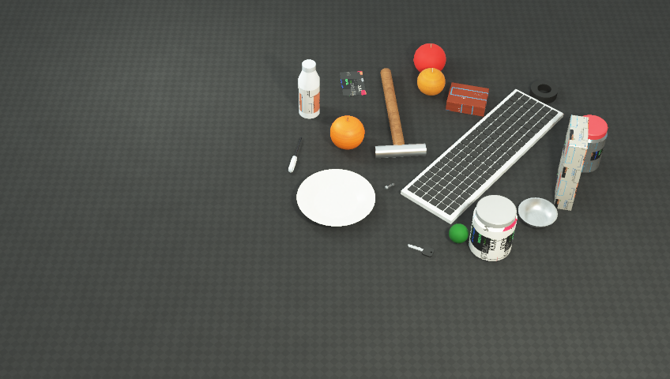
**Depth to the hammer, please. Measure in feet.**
approx. 7 ft

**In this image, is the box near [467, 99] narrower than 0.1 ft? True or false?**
false

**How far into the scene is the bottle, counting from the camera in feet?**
approx. 7 ft

